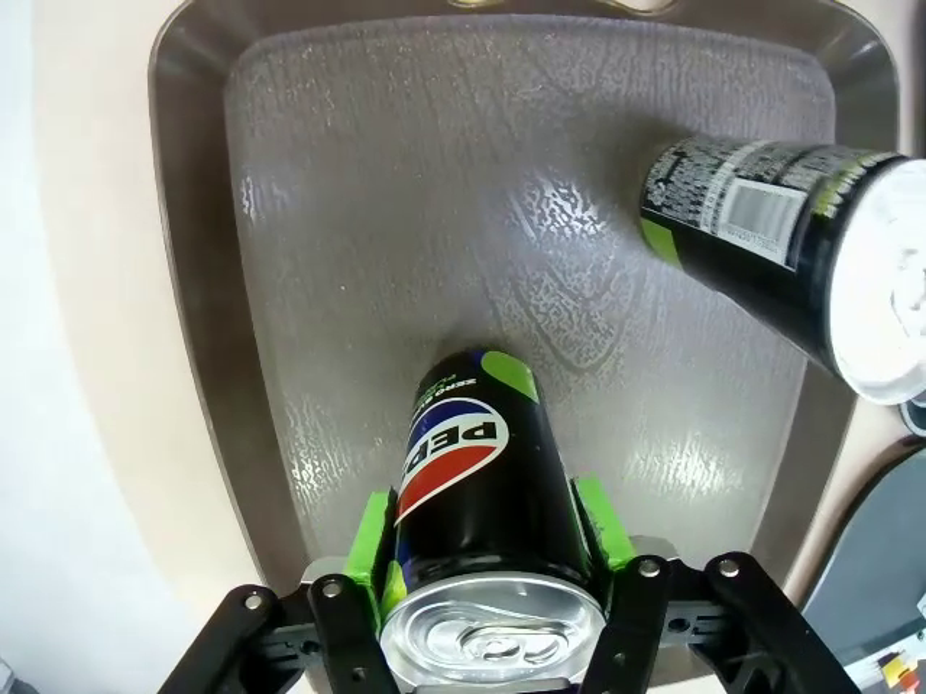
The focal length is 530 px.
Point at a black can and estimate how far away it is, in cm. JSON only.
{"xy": [494, 606], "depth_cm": 9.5}
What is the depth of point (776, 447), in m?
0.232
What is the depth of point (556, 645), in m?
0.100
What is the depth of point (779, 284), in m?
0.096
